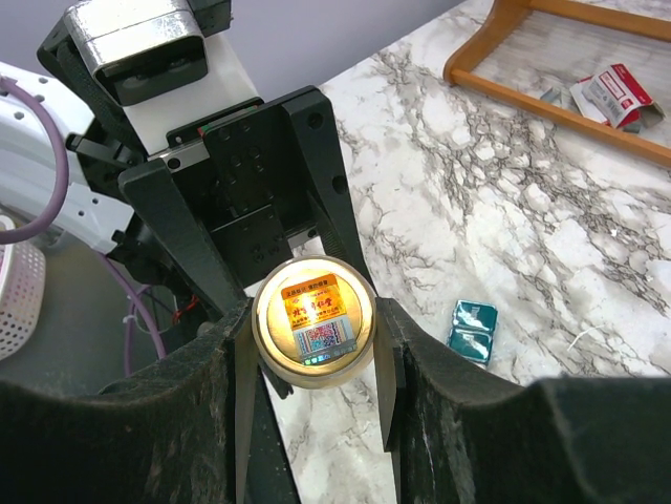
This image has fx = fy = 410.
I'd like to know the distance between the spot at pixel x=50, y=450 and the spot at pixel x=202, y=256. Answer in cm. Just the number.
15.2
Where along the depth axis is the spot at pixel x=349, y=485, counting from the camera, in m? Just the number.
0.381
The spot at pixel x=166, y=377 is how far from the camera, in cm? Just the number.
7.8
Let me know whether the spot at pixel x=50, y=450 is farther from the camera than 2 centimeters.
yes
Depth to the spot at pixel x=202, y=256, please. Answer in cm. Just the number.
18.9
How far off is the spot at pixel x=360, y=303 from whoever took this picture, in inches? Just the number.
5.0
